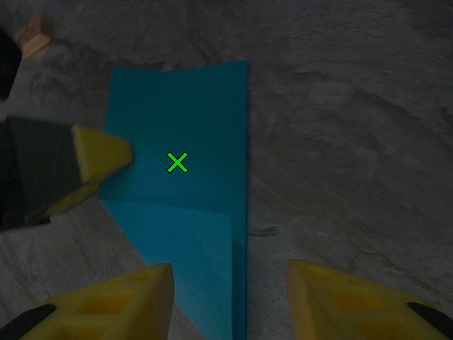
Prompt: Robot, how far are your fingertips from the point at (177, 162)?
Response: 10.9 cm

